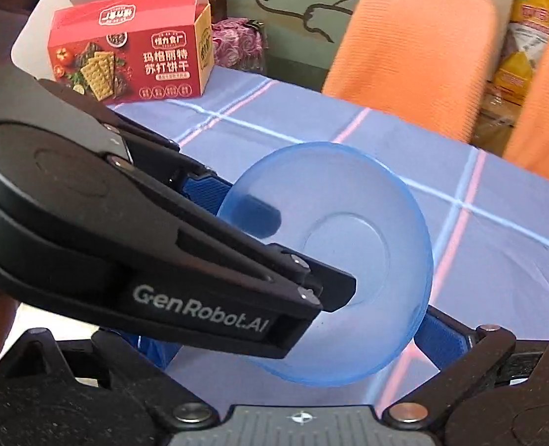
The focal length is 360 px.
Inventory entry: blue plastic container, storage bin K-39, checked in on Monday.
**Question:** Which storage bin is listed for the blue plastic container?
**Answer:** Bin K-39

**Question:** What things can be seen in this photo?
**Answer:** A black gripper, a translucent blue round container, a red box, a blue checked tablecloth and orange chair backs are in view.

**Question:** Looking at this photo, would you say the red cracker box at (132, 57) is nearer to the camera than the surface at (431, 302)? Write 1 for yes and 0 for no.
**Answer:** 0

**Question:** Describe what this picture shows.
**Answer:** A black gripper is at a translucent blue plastic container over a table with a checked cloth, with a red box and orange chairs behind it.

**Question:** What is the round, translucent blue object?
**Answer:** A plastic cup or bowl

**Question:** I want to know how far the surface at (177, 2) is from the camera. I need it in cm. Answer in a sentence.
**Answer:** From the viewpoint of this photo, the surface at (177, 2) is 40.9 cm away.

